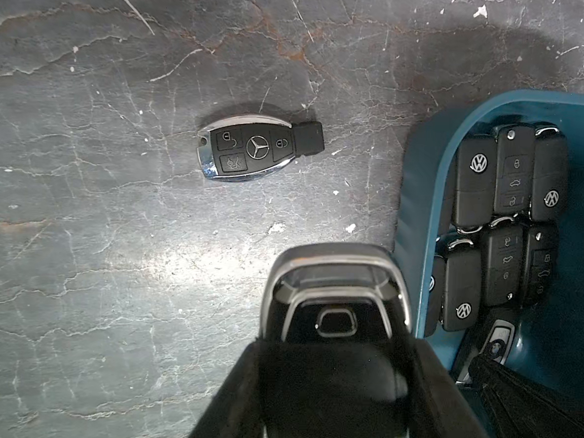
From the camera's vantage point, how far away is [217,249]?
226mm

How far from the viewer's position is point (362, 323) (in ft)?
0.27

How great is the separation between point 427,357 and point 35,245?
21.8 cm

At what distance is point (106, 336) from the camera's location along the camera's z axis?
233mm

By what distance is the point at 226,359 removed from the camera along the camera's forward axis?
0.822 feet

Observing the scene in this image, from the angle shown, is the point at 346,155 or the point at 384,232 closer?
the point at 346,155

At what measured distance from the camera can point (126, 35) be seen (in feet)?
0.60

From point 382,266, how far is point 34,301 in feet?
0.72

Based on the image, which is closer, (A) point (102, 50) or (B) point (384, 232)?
(A) point (102, 50)

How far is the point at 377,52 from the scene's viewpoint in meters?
0.20

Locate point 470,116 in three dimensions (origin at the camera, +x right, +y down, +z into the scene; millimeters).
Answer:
(91, -49, 153)

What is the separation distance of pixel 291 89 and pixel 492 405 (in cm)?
23.8

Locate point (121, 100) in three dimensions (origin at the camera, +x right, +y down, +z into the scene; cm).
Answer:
(-9.3, -6.3, 19.3)

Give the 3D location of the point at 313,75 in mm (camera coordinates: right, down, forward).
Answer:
(14, -85, 200)

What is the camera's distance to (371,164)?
0.22 meters

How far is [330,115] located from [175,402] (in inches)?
8.29

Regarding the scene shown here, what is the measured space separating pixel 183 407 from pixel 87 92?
0.653ft

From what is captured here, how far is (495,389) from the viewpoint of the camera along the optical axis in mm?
221

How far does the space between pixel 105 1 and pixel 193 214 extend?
117mm

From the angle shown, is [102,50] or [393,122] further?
[393,122]

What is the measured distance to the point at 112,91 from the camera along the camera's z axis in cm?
19.1
